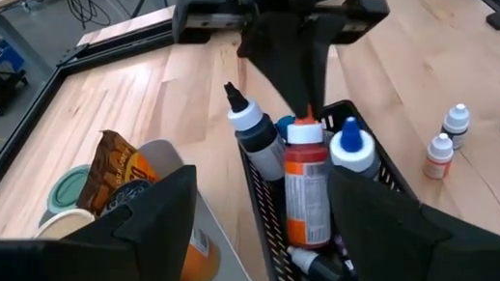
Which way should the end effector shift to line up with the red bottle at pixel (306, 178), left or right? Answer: right
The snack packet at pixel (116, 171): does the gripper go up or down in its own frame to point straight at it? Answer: down
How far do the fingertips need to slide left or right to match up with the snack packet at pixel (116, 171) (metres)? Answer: left by 0.106 m
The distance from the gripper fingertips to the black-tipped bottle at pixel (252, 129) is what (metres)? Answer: 0.155 m
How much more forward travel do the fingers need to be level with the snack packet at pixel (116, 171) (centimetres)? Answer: 12.5 cm
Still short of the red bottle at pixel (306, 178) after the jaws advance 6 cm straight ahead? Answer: yes
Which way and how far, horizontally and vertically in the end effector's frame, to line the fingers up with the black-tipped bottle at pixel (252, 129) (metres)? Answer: right by 0.003 m and down by 0.037 m
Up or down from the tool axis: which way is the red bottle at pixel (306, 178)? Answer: down
